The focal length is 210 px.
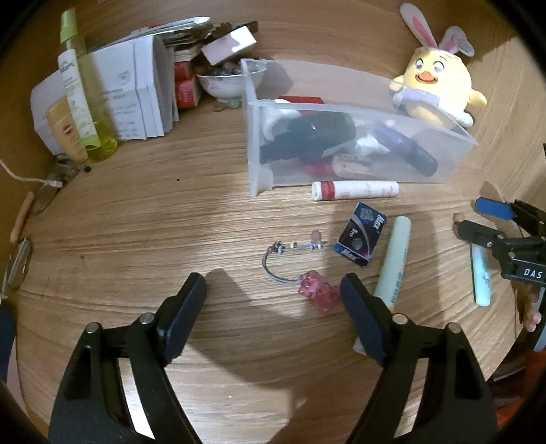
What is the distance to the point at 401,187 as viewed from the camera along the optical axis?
18.8cm

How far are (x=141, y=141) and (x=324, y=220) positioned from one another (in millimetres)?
241

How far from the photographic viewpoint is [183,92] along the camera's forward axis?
0.227 metres

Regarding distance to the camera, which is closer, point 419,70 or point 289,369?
point 289,369

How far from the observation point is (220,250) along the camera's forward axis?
5.42 inches

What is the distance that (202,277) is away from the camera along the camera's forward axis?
0.108m

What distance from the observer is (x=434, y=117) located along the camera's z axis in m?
0.232

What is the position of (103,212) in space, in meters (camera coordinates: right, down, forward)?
(-0.160, -0.009, 0.151)

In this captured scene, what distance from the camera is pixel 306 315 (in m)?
0.114

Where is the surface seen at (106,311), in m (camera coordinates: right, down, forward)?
(-0.115, 0.062, 0.101)

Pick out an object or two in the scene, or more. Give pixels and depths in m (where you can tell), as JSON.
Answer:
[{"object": "dark battery pack", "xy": [361, 237], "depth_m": 0.140}, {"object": "pale green tube", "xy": [393, 263], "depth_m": 0.122}, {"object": "cord", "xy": [316, 295]}, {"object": "red cap", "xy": [327, 190], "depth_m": 0.158}]

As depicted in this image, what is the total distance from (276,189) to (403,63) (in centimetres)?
44.2

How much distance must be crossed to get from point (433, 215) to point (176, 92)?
343mm

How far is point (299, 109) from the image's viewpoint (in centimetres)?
11.1

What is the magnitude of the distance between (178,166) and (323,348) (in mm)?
196

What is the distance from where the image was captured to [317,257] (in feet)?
0.453

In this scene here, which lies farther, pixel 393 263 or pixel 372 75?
pixel 372 75

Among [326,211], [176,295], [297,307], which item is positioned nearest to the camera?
[176,295]
